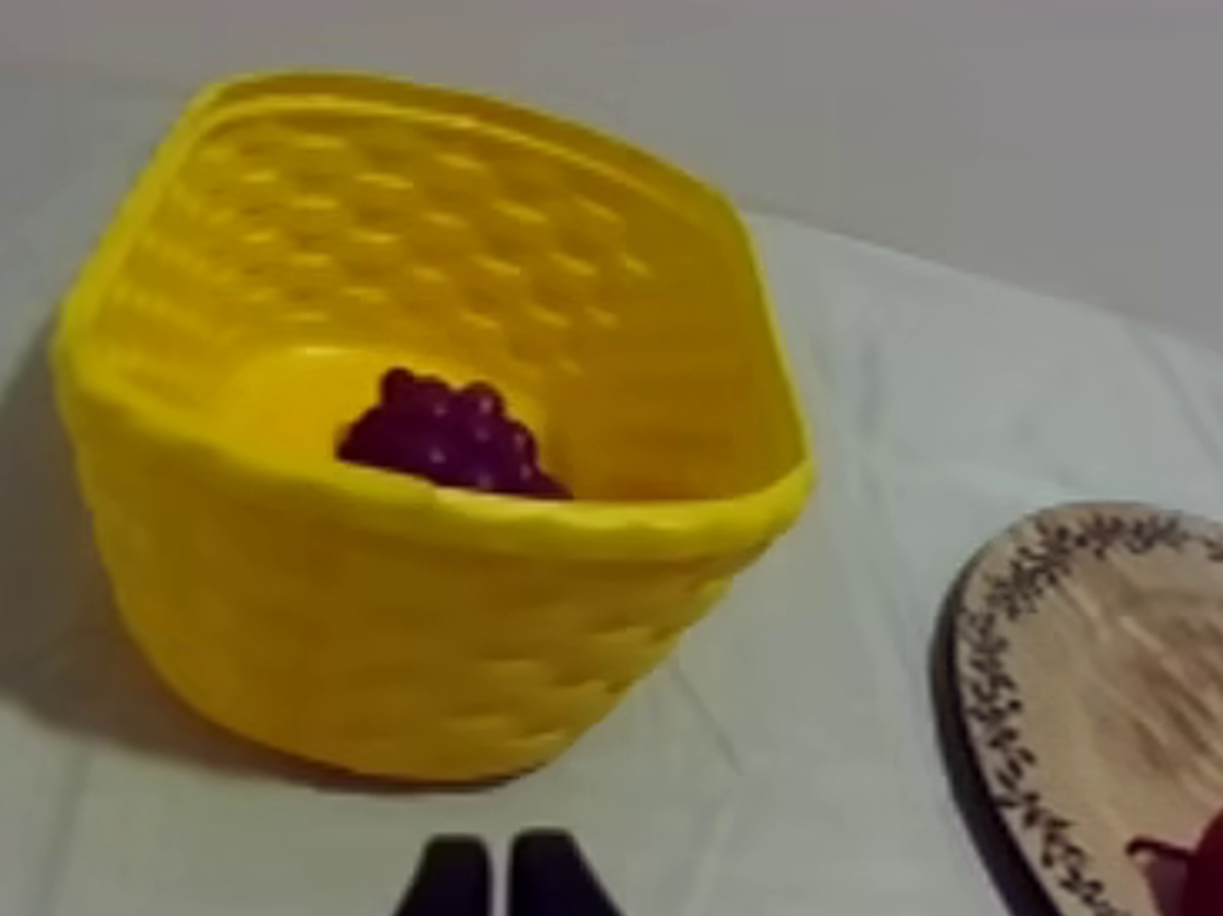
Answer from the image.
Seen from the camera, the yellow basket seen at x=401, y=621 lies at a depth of 298 millimeters.
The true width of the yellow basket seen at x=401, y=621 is 181 millimeters.
